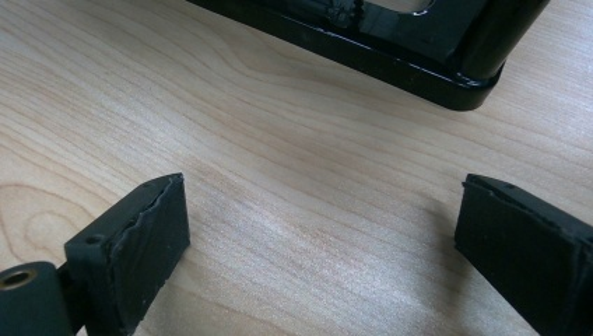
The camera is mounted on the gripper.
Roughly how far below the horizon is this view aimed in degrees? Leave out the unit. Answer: 63
